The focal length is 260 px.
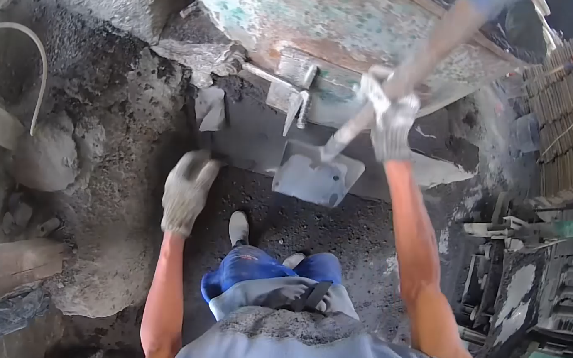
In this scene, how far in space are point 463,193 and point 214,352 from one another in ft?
6.082

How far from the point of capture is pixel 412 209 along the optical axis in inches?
14.06

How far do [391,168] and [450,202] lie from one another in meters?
1.482

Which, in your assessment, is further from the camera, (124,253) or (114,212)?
(124,253)

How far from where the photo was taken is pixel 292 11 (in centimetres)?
39.5

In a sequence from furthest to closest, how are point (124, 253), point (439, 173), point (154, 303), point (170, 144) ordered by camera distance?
point (439, 173), point (170, 144), point (124, 253), point (154, 303)

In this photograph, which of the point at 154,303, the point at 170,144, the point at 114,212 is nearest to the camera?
the point at 154,303

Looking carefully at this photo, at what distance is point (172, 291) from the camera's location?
34.9 cm

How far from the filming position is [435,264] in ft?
1.094

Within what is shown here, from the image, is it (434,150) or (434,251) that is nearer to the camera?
(434,251)

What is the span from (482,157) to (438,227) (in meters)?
0.745

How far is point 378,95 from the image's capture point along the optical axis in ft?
1.087

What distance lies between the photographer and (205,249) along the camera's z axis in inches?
49.46

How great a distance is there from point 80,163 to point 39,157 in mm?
120

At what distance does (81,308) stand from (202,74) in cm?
86.6

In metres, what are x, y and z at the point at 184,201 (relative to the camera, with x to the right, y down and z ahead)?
(-0.158, 0.037, 0.374)

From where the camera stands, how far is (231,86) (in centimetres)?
76.3

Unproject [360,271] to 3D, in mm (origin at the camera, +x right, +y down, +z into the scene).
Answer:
(454, 559, 1431)

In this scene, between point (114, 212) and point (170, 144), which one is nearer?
point (114, 212)

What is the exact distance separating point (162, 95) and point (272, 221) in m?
0.886

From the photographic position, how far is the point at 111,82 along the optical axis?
513mm

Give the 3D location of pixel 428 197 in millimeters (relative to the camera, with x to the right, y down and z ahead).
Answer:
(859, 126, 1372)

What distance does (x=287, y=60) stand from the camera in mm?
520
